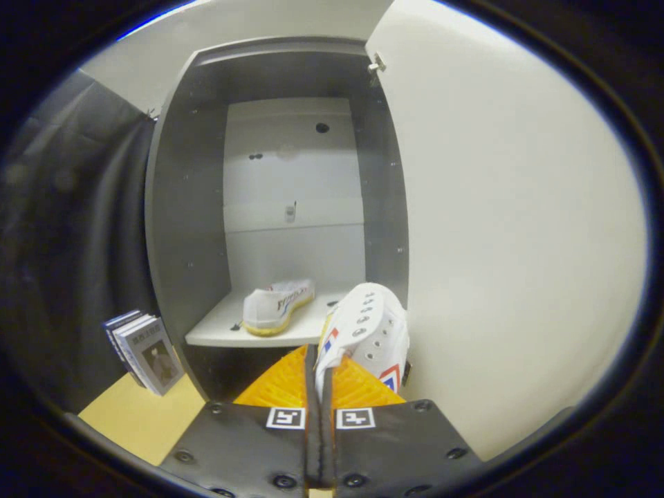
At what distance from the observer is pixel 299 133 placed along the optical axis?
51.3cm

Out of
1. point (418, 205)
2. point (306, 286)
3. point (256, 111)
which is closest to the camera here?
point (418, 205)

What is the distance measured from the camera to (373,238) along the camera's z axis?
1.593 feet

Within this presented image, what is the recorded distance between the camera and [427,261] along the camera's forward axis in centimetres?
25.8

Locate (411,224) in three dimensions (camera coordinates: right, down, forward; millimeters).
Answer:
(108, -39, 295)

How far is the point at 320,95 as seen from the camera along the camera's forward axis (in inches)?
19.79

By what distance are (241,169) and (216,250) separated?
0.778 ft

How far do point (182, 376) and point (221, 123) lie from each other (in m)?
0.815

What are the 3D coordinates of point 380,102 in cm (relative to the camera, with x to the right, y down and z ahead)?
(9.1, -30.5, 31.9)

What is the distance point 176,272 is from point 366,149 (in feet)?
1.497

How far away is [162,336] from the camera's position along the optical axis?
1.284 feet

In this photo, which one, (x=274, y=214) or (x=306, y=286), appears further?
(x=274, y=214)

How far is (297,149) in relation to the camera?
0.516 m

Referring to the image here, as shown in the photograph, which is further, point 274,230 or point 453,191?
point 274,230

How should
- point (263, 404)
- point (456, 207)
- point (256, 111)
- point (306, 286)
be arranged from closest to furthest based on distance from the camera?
point (263, 404) → point (456, 207) → point (306, 286) → point (256, 111)

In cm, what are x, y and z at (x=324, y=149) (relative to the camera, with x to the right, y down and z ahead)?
(-1.6, -29.0, 52.7)

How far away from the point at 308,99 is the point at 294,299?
1.982 ft

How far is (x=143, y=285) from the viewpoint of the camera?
0.606m

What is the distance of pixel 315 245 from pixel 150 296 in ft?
2.205

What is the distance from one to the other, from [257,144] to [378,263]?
0.442m

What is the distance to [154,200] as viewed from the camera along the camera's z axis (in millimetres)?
215

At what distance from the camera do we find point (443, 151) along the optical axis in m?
0.194

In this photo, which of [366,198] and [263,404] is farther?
[366,198]
